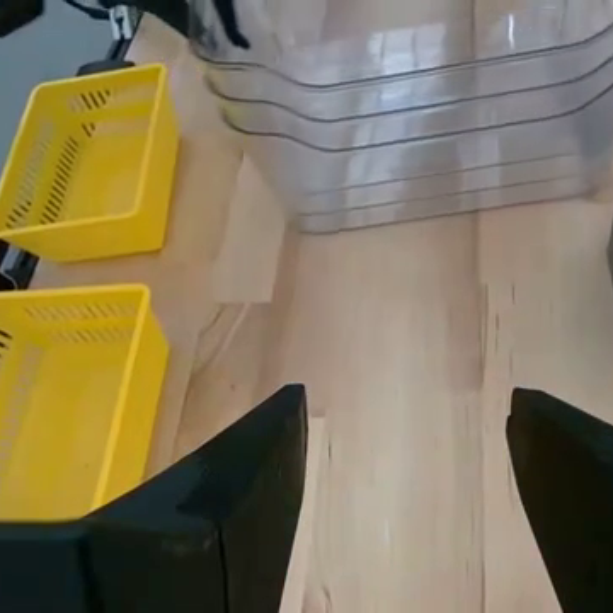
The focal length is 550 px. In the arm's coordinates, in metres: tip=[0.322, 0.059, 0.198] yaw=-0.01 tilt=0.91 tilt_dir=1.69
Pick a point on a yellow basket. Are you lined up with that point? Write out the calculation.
Yellow basket: pixel (34, 448)
Where the gripper would land if it went straight down: (446, 549)
Error right in the image ≈ -0.250 m
Error up in the image ≈ 0.061 m
Image right, in the arm's axes = (cos(yaw), sin(yaw)) = (cos(-0.01), sin(-0.01)) = (1.000, -0.010)
Image up, in the arm's axes = (-sin(yaw), cos(yaw)) = (0.010, 1.000)
Move = error right * image right + error up * image up = -0.250 * (1.000, -0.010) + 0.061 * (0.010, 1.000) = (-0.249, 0.064) m
New position = tip + move = (0.322, 0.059) + (-0.249, 0.064) = (0.073, 0.123) m
Distance to move = sqrt((-0.249)^2 + 0.064^2) = 0.257 m
Lined up (within 0.02 m)? 0.257 >= 0.02, so no
